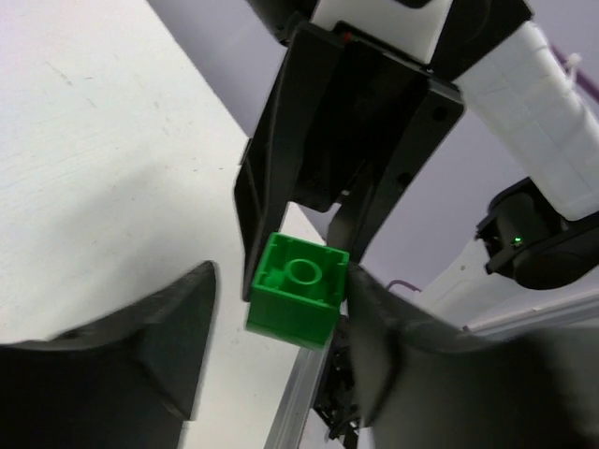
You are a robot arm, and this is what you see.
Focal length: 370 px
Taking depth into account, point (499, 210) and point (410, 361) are fifteen inches apart.
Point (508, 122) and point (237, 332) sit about fifteen inches from each other.
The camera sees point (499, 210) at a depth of fifteen inches.
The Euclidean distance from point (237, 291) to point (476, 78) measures fifteen inches.
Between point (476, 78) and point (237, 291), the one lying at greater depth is point (237, 291).
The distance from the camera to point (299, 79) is six inches.
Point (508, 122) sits ten inches from the camera.
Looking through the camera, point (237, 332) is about eighteen inches away.
